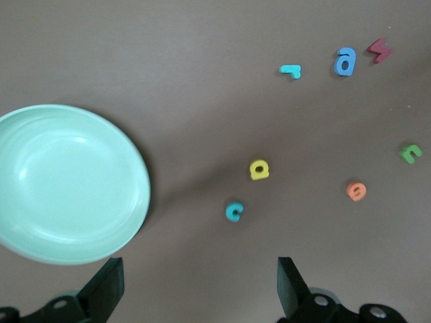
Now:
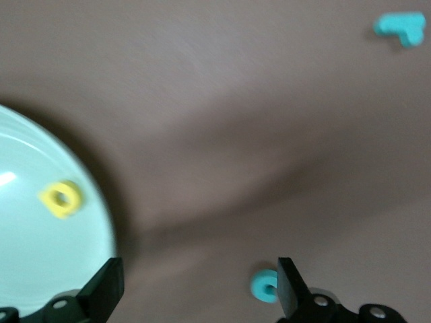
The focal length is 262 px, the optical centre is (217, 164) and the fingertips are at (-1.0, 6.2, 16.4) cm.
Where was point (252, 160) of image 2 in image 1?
[224, 141]
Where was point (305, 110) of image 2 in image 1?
[249, 110]
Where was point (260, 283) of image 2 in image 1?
[230, 210]
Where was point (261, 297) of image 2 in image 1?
[231, 218]
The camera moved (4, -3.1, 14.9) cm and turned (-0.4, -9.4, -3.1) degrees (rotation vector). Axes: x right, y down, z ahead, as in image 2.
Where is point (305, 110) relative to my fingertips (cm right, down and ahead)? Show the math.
In image 1: (249, 110)
Lens distortion: small
Corrected for the turn = (249, 110) rotated by (0.4, 9.4, 3.1) degrees = (297, 109)
Parallax in x = 297 − 305 = -8 px, too small to triangulate
Estimated depth ≈ 17.3 cm
Right of the camera = (x − centre x) × depth ÷ focal length = (305 − 217) × 17.3 ÷ 262 = 5.8 cm
Down from the camera = (y − centre y) × depth ÷ focal length = (110 − 164) × 17.3 ÷ 262 = -3.6 cm
From the fingertips = (right, down, depth) − fingertips = (5.8, -3.6, 17.3) − (-1.0, 6.2, 16.4) = (6.8, -9.8, 0.9) cm
Is that point where the fingertips would close? no
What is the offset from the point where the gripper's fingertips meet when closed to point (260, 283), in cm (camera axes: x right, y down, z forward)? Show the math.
In image 1: (230, 210)
Lens distortion: small
Corrected for the turn = (230, 210) rotated by (0.4, 9.4, 3.1) degrees = (271, 211)
Parallax in y = 211 − 283 = -72 px
Pixels from centre = 211 − 164 = 47 px
Depth = (focal length × move down − pixels from centre × move ahead) ÷ parallax = (262 × (-3.1) − 47 × 14.9) ÷ (-72) = (-812.2 − 700.3) ÷ (-72) = -1512.5 ÷ (-72) = 21.0 cm
Right of the camera = (x − centre x) × depth ÷ focal length = (260 − 217) × 21.0 ÷ 262 = 3.4 cm
Down from the camera = (y − centre y) × depth ÷ focal length = (283 − 164) × 21.0 ÷ 262 = 9.5 cm
From the fingertips = (right, down, depth) − fingertips = (3.4, 9.5, 21.0) − (-1.0, 6.2, 16.4) = (4.4, 3.3, 4.6) cm
Is that point where the fingertips would close? no
